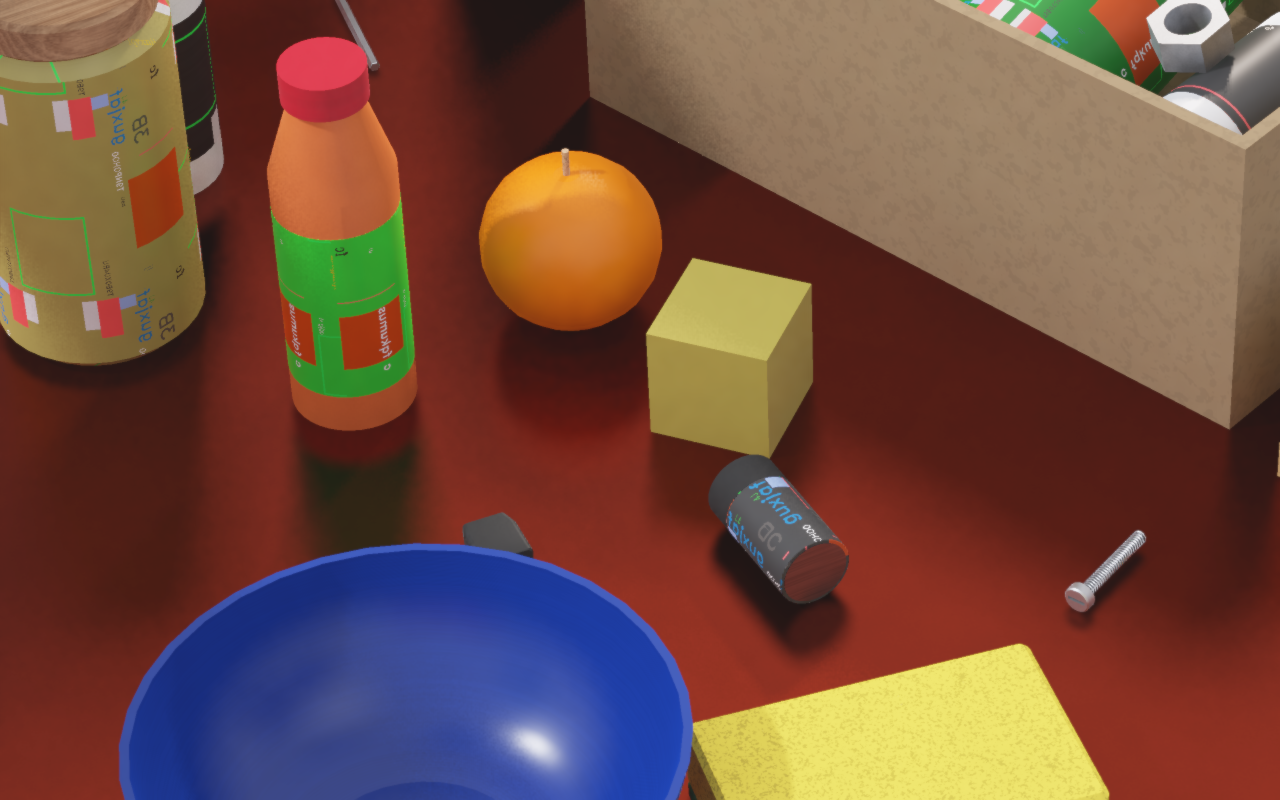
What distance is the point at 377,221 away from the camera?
155.2 centimetres

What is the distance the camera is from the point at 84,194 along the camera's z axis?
1.580m

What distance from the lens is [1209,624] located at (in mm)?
1513

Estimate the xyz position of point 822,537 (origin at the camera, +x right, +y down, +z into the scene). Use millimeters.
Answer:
(60, 45, 1514)

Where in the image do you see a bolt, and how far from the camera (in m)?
(1087, 589), 1.515 m

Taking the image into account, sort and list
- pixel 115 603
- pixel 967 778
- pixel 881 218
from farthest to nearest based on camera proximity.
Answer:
pixel 881 218 → pixel 115 603 → pixel 967 778

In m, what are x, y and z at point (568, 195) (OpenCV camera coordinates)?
(-0.025, -0.071, 1.606)

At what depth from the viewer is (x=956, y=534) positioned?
1551mm

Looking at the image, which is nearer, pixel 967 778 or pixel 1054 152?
pixel 967 778

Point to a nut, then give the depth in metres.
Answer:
(1195, 45), 1.595 metres

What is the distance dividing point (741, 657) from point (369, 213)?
7.69 inches

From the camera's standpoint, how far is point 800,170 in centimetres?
168.0

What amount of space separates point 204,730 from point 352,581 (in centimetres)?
6.8

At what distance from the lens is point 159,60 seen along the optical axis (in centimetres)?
157.0

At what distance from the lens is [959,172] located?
5.306ft

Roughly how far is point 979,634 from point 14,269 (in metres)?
0.364

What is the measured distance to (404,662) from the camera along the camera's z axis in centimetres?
147.8

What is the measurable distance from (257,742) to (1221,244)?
362 mm

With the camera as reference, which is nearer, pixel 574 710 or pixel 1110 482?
pixel 574 710
